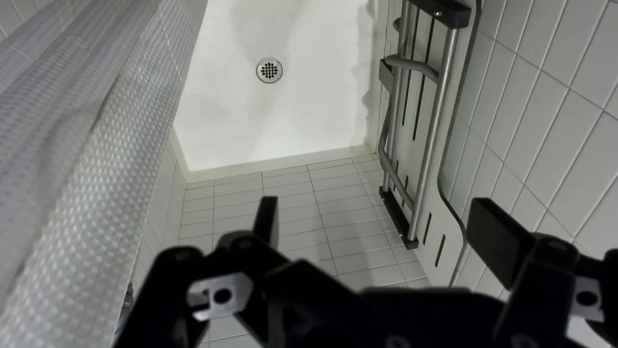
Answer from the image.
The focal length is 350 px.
| distance from camera to point (261,191) | 58.3 inches. |
| spatial distance point (489,238) to point (229,288) | 4.1 inches. |
| front-most of point (306,311), point (602,311) | Point (306,311). |
| point-to-point distance point (261,191)–point (602,311) | 55.1 inches. |
| point (489,238) depth | 5.7 inches. |
